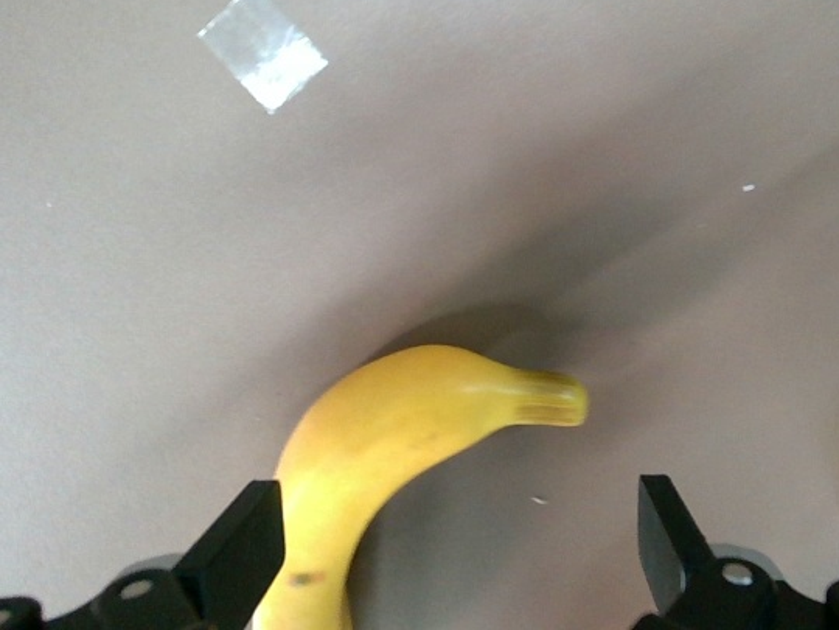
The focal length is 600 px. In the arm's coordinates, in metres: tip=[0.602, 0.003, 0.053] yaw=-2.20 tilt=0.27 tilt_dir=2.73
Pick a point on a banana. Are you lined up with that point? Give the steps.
Banana: pixel (415, 405)
Where the gripper would land: (463, 433)
Error right in the picture ≈ -0.014 m
Error up in the picture ≈ 0.011 m
Picture right, in the arm's axes = (cos(yaw), sin(yaw)) = (cos(-2.20), sin(-2.20)) = (-0.589, -0.808)
Picture up, in the arm's axes = (-sin(yaw), cos(yaw)) = (0.808, -0.589)
Move = error right × picture right + error up × picture up = -0.014 × (-0.589, -0.808) + 0.011 × (0.808, -0.589) = (0.017, 0.005) m
Target = tip + move = (0.602, 0.003) + (0.017, 0.005) = (0.619, 0.008) m
Distance to move = √(0.017² + 0.005²) = 0.018 m
Lined up (within 0.02 m)? 0.018 < 0.02, so yes
